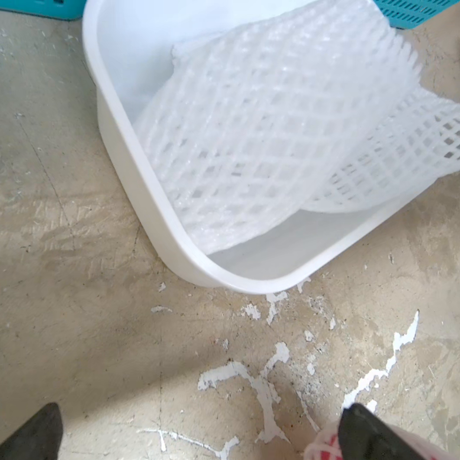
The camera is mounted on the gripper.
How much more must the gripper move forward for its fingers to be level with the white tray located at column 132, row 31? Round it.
That'd be 13 cm.
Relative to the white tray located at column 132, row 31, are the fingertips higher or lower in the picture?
In the picture, the fingertips appear lower than the white tray located at column 132, row 31.
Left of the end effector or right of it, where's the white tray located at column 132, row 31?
I'm going with left.
